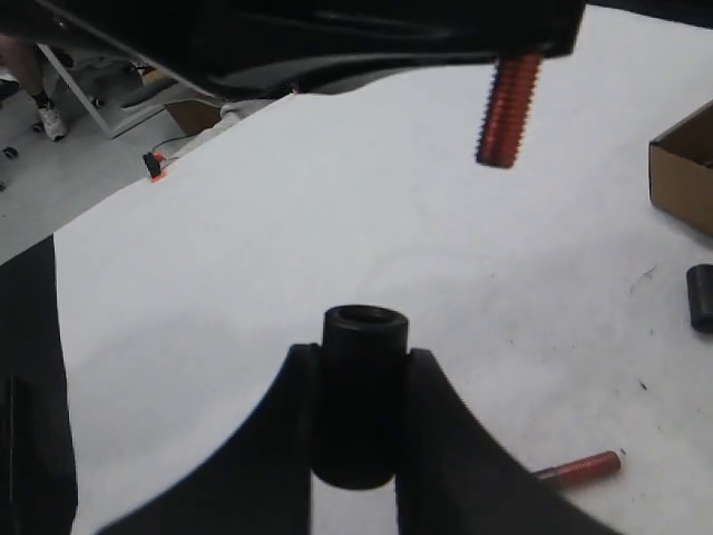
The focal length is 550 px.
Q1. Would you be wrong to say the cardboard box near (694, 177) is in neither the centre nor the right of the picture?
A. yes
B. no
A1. A

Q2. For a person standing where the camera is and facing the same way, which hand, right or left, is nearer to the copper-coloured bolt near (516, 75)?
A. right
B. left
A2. A

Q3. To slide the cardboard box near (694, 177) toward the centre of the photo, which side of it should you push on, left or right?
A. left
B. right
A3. B

